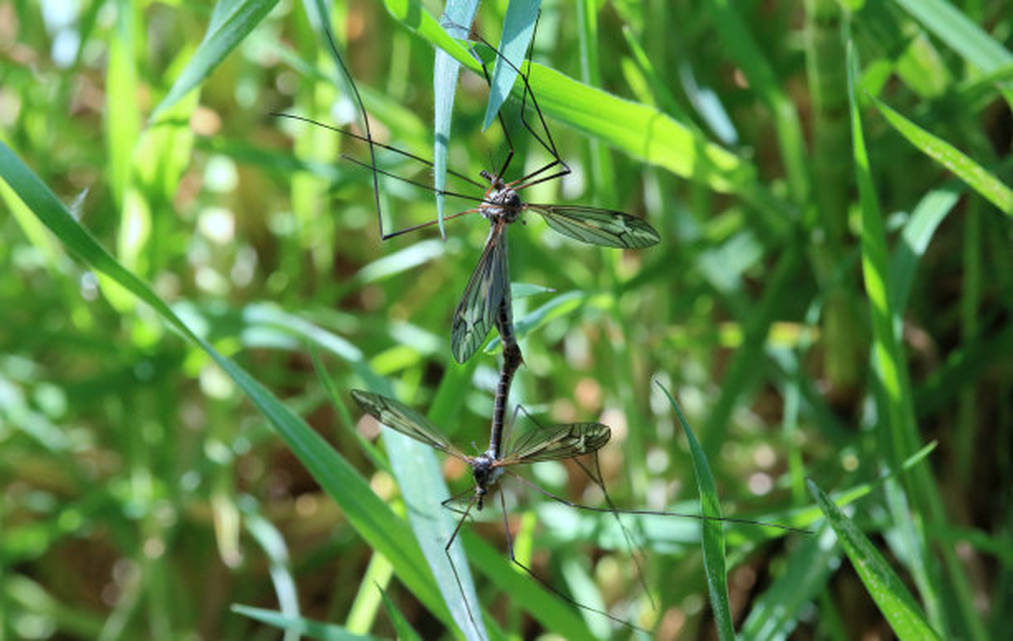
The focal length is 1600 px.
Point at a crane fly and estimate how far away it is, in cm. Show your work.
Location: (507, 462)
Edge pixels: (351, 393), (805, 532)
Apparent span = √((805 - 351)² + (532 - 393)²) = 475 px
True span ≈ 6.3 cm
Depth = focal length · true span / apparent span = 1600 · 6.3 / 475 = 21.2 cm
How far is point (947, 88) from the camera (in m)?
0.25
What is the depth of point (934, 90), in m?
0.26
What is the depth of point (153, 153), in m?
0.30
